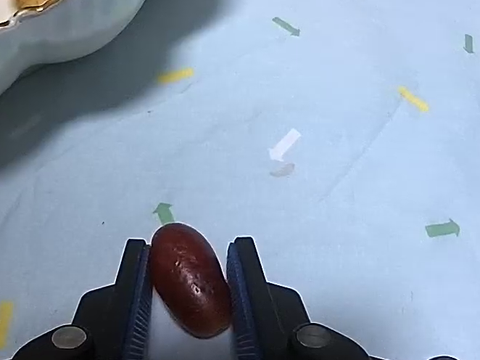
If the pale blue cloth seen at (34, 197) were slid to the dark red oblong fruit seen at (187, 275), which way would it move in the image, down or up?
Down.
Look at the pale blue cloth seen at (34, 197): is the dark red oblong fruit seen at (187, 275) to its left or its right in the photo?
Right.
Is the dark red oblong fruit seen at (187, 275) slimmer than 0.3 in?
No.
